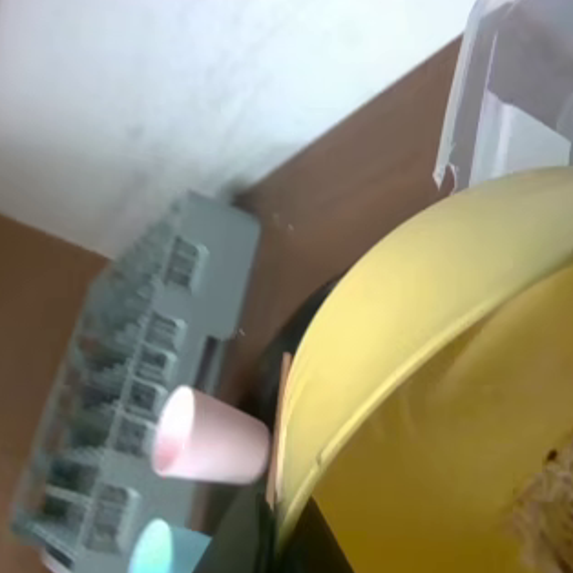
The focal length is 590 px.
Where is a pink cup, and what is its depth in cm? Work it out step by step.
Position in the image: (212, 440)
Endpoints: (206, 480), (218, 401)
Size in the image = sqrt((218 - 206)^2 + (480 - 401)^2) = 80 px
Real size: about 6.5 cm
Depth = focal length * real size / size in the image = 590 * 6.5 / 80 = 47.9 cm
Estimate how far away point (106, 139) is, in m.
0.82
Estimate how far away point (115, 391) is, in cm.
89.3
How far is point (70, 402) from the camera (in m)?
1.04
